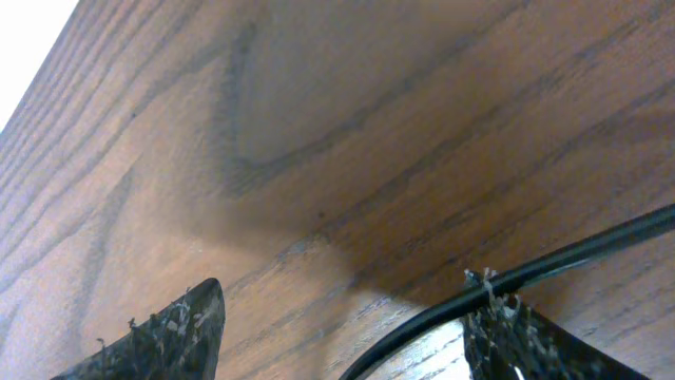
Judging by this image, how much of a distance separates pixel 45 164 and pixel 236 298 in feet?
0.341

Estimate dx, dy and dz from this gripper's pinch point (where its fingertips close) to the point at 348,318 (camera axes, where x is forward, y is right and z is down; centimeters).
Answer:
(1.6, 0.5, 0.7)

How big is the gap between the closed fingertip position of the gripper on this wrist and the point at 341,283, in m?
0.016

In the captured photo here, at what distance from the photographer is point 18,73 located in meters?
0.133

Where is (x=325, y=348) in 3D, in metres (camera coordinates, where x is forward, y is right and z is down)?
(0.115, -0.003, 0.054)

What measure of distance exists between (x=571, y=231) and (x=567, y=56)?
4.4 centimetres

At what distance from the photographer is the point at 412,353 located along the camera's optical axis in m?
0.105

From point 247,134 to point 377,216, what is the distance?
0.050m

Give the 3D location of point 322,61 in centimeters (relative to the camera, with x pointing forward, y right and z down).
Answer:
(10.2, -0.4, -3.8)

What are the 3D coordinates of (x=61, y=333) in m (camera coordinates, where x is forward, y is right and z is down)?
(0.157, -0.127, 0.067)

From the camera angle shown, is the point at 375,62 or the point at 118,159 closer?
the point at 375,62

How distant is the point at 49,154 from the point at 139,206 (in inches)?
2.04

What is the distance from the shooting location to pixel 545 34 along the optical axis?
0.083 m

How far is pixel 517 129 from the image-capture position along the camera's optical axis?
0.289 feet

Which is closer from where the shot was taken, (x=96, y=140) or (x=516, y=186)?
(x=516, y=186)

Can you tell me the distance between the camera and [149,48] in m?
0.121

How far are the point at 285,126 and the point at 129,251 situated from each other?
0.282 feet

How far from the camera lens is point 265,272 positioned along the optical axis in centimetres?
11.8

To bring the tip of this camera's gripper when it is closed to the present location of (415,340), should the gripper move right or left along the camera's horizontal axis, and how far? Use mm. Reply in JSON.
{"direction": "right", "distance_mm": 25}

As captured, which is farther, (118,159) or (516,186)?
(118,159)

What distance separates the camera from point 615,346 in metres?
0.088

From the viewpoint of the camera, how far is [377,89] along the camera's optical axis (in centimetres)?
9.8

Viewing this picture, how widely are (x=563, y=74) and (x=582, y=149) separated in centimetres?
1.9

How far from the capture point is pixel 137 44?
12.2 cm

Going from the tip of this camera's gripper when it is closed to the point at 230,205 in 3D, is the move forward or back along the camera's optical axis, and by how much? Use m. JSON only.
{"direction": "forward", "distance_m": 0.024}
